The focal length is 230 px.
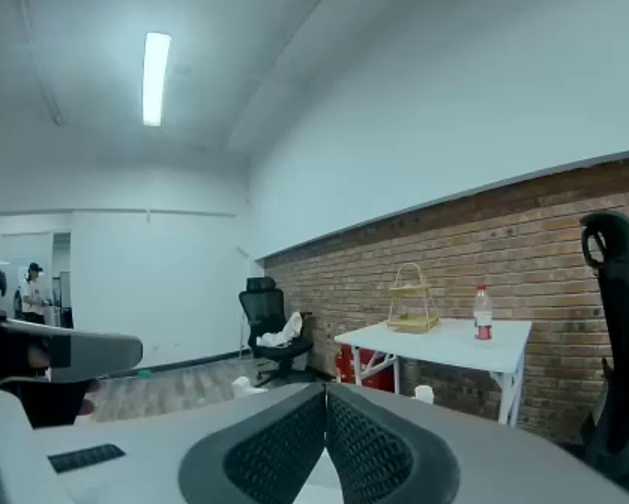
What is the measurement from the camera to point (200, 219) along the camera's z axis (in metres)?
3.069

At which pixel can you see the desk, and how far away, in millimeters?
(440,336), 848 millimeters

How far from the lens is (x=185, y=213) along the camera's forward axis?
2.966 metres

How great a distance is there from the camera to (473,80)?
0.893 m

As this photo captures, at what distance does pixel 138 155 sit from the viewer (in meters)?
2.699

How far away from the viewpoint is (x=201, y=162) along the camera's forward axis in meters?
3.195

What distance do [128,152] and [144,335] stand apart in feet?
8.194

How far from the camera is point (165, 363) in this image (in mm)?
2446

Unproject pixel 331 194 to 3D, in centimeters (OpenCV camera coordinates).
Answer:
(13.3, -47.6, 185.0)

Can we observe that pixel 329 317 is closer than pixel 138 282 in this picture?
Yes

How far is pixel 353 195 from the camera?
5.376ft

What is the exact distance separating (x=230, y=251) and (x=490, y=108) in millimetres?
3229

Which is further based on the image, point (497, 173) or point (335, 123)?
point (335, 123)

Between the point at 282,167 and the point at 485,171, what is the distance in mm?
2101

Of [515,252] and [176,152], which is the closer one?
[515,252]

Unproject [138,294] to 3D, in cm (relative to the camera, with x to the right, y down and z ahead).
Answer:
(-222.4, 49.7, 246.4)

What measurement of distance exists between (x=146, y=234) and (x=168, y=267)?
1.741 feet

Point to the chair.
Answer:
(626, 347)

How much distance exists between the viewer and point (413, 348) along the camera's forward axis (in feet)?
2.483
